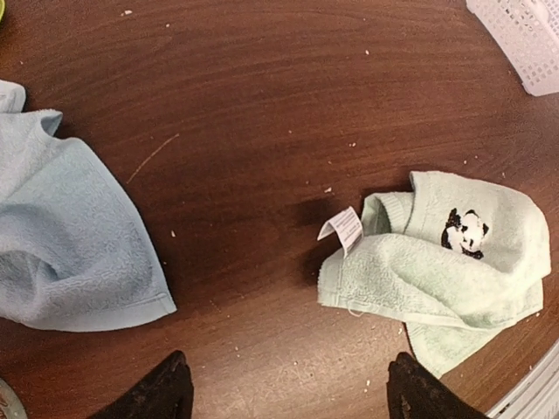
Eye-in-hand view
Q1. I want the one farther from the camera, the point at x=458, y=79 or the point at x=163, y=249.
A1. The point at x=458, y=79 is the farther one.

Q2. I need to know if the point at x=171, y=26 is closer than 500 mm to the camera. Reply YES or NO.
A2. YES

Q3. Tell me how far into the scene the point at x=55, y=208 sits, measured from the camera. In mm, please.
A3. The point at x=55, y=208 sits about 173 mm away.

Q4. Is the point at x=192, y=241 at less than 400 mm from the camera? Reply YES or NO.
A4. YES

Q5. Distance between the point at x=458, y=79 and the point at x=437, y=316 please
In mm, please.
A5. About 277 mm apart.

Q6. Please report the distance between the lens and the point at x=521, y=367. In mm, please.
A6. The point at x=521, y=367 sits about 243 mm away.

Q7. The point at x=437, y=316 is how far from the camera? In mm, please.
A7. Estimated at 177 mm.

